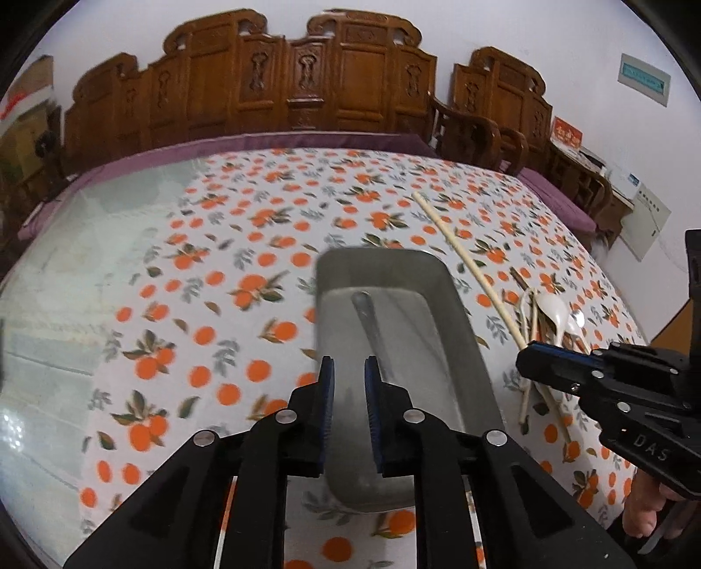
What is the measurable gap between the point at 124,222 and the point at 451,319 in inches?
20.70

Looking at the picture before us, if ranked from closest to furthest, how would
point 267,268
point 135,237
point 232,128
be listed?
point 267,268, point 135,237, point 232,128

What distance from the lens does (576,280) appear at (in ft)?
1.166

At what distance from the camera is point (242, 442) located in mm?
71

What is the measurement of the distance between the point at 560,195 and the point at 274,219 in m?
1.318

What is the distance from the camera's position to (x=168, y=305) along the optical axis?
24.2 cm

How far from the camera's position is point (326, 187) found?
42.4cm

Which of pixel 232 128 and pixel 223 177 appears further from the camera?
pixel 232 128

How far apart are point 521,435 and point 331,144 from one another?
3.395 feet

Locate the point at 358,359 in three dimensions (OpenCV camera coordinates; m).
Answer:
(0.007, 0.053, 0.228)

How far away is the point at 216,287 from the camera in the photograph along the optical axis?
10.46 inches

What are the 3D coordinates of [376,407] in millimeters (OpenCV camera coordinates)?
(9, 37, 86)

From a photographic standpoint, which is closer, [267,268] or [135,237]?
[267,268]

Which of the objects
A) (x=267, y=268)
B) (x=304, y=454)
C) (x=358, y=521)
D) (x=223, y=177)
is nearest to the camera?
(x=304, y=454)

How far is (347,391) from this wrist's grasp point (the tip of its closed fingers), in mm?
88

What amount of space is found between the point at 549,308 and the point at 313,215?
34.0 cm

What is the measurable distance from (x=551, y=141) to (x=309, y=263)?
1.715 m

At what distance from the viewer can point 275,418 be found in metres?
0.077

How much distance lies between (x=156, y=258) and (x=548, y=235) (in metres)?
0.689

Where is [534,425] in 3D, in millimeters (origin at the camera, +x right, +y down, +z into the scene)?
(179, 124, 195)

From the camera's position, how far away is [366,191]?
428mm

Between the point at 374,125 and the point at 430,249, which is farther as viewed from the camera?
the point at 374,125

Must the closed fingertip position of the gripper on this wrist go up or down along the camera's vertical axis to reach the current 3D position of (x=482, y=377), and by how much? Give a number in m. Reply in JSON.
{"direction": "down", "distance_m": 0.024}

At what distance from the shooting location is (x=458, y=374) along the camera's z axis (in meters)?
0.214

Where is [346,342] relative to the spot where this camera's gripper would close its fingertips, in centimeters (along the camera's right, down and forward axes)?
(-0.3, 0.5, 10.8)

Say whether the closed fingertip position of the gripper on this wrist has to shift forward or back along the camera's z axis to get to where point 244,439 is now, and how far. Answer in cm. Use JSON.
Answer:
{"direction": "back", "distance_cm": 6.2}

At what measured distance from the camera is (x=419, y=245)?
34.6cm
